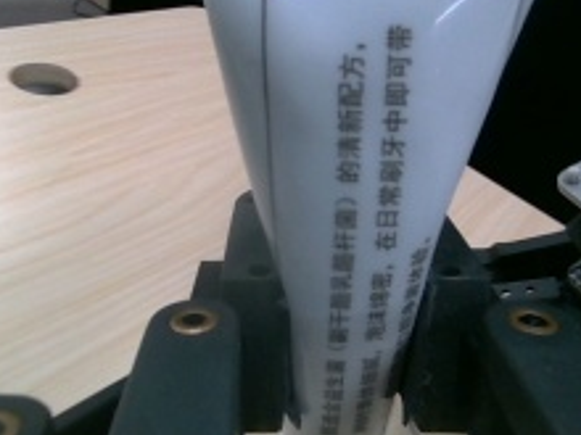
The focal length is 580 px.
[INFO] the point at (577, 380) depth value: 6.4 cm
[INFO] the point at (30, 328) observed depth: 26.4 cm
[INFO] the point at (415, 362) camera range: 8.4 cm
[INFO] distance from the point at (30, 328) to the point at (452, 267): 23.5 cm
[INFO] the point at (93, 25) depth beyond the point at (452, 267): 43.7 cm
